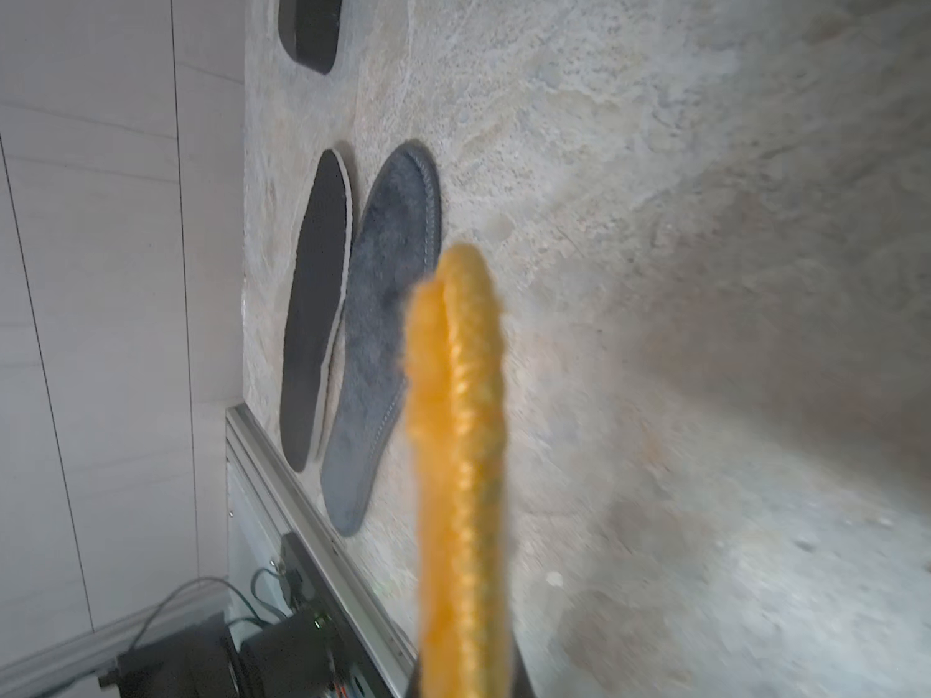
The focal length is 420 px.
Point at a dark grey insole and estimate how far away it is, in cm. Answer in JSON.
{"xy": [397, 247], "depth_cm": 23.3}
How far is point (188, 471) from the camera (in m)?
0.571
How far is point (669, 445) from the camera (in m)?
0.144
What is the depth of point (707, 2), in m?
0.121
